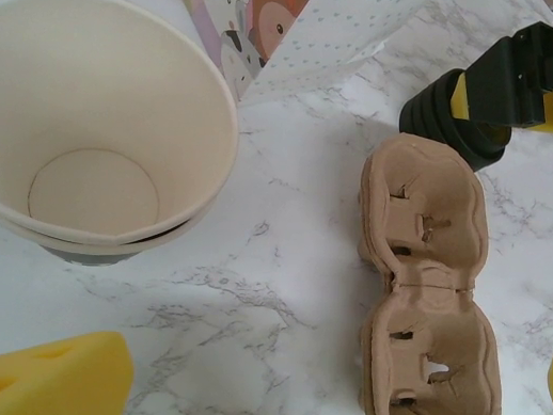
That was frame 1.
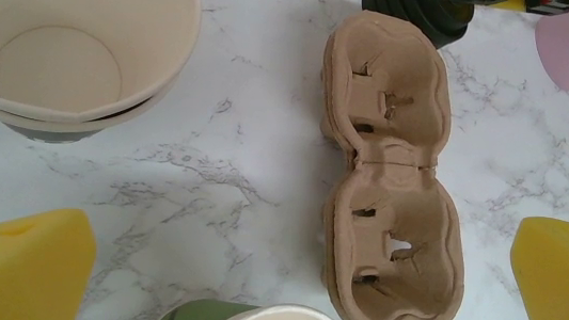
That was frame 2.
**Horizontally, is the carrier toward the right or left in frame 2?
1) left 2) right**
2

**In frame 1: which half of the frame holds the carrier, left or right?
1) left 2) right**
2

